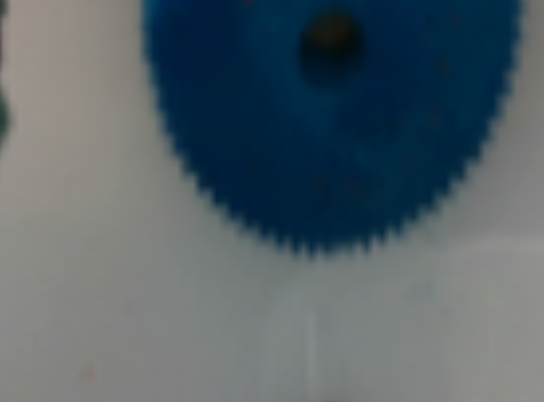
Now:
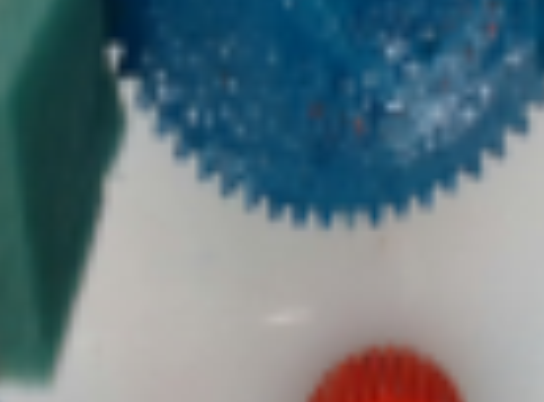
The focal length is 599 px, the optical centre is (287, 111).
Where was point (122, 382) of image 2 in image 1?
out of view
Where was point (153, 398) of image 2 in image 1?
out of view
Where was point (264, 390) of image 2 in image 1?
out of view
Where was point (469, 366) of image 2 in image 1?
out of view
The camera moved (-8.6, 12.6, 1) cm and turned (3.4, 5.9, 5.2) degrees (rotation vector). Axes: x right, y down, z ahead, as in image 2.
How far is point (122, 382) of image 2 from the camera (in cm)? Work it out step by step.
Same point in image 1: out of view, so can't triangulate
Estimated depth ≈ 32.7 cm
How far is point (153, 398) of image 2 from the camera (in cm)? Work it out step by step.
Same point in image 1: out of view, so can't triangulate
Estimated depth ≈ 33.0 cm
